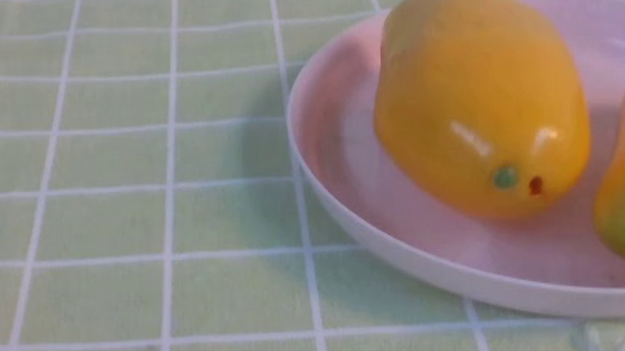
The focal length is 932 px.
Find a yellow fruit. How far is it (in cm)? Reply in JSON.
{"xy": [482, 95], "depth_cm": 29.0}
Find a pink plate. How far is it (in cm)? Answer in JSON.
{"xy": [344, 166], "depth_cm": 35.5}
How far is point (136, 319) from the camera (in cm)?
30.6
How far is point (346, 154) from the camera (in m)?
0.36
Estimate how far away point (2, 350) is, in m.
0.30
